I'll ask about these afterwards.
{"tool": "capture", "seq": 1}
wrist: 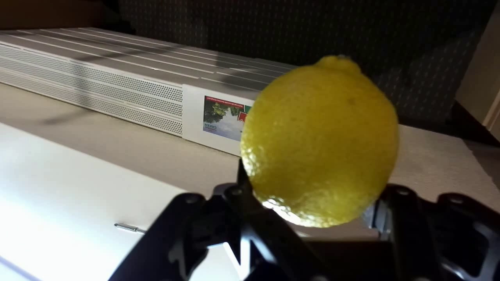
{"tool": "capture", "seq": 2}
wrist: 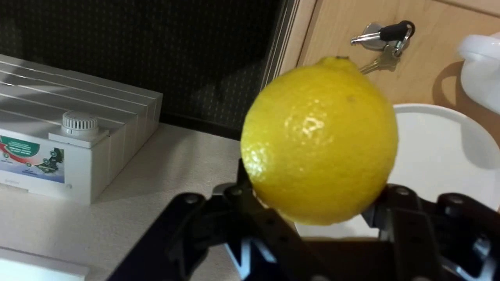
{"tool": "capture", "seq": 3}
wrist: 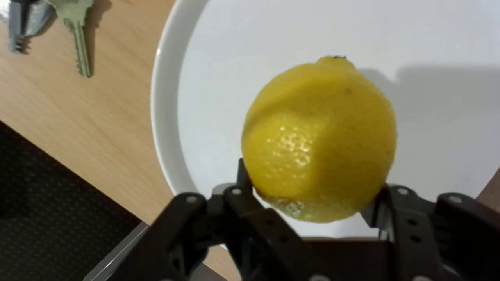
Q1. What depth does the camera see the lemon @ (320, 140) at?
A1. 0.113 m

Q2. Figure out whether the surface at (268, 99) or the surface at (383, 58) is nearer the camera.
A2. the surface at (268, 99)

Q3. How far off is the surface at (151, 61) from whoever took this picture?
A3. 0.180 m

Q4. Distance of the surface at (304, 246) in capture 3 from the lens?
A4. 0.082 m

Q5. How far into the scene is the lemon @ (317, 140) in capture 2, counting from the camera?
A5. 0.114 m

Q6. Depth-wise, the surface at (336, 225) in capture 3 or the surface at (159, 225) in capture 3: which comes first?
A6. the surface at (159, 225) in capture 3

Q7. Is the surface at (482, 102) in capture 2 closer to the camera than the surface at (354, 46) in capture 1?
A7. yes

